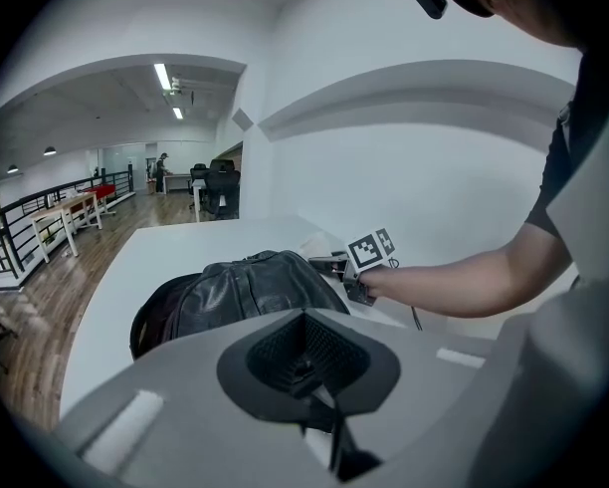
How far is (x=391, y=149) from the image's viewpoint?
19.88 inches

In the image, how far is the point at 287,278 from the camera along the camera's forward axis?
11.86 inches

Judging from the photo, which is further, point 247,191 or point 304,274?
point 247,191

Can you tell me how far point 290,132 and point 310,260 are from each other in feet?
3.743

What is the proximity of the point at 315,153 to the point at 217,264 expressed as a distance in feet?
2.806

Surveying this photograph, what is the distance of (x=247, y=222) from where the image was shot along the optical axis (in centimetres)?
83.0

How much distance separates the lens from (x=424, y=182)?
44.0cm

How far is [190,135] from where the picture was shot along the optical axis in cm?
377.9

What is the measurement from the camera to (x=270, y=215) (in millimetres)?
1515

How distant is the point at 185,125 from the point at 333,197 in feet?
20.746

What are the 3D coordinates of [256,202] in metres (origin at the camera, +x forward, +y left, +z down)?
(1.503, 0.508, -0.433)

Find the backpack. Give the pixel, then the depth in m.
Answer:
[238,289], 0.272 m

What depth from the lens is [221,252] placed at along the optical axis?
515mm

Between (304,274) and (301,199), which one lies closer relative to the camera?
(304,274)

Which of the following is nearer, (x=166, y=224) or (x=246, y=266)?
(x=246, y=266)

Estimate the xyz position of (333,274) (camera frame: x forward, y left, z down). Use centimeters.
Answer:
(37.4, -7.4, 7.7)

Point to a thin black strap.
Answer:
(332,429)

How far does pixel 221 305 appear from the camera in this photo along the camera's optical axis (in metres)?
0.247

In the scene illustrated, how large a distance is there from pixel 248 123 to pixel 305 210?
1146mm
